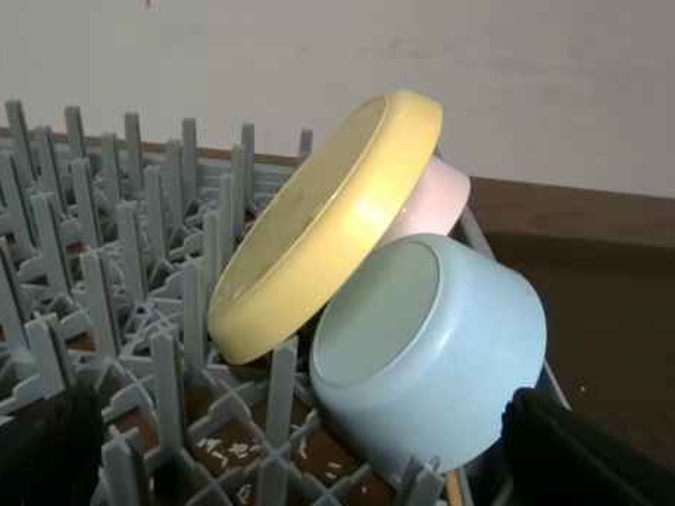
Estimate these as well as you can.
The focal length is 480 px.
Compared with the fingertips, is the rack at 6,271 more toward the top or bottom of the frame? Top.
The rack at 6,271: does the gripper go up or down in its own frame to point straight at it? Down.
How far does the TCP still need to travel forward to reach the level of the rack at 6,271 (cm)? 15.3 centimetres.
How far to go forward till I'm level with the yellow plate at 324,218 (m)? 0.108 metres.
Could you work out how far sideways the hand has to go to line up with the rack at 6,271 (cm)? 16.2 centimetres left.
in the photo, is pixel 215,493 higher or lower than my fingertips Lower.
